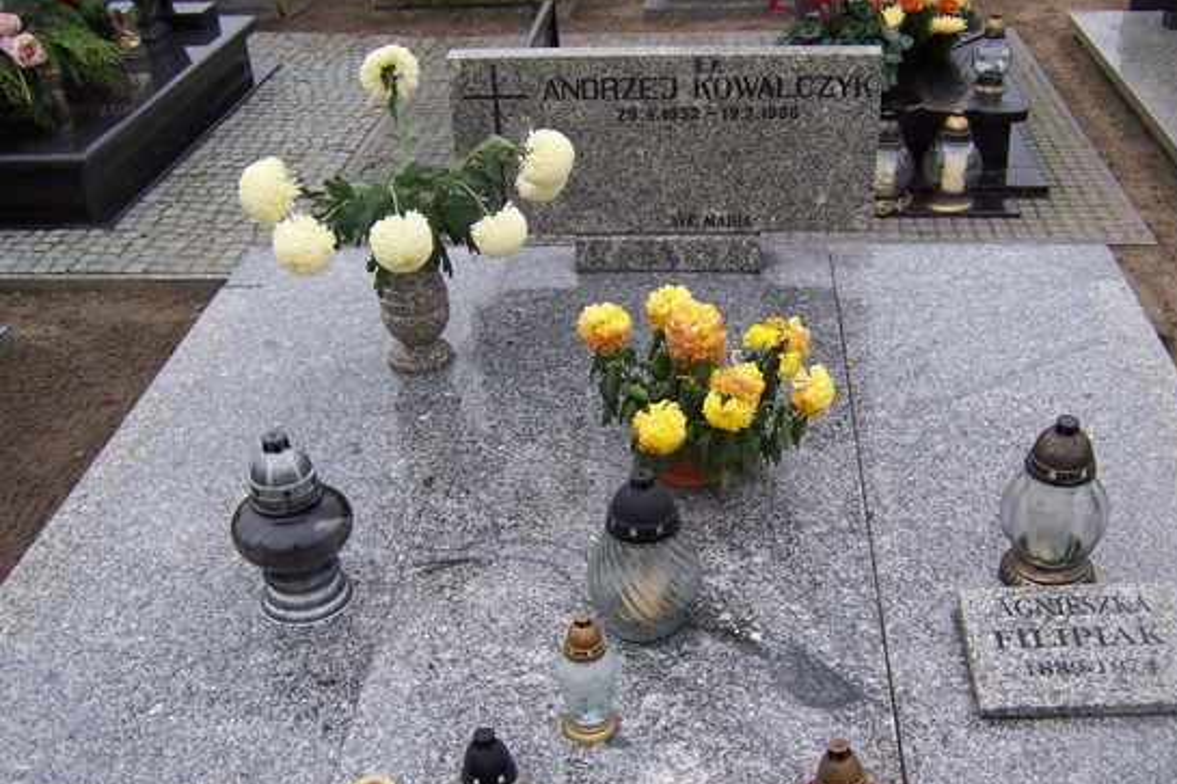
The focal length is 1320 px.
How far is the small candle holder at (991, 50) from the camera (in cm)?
374.3
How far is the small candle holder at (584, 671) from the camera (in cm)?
188.4
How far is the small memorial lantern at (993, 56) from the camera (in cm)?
374.3
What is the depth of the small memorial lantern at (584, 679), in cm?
188.4
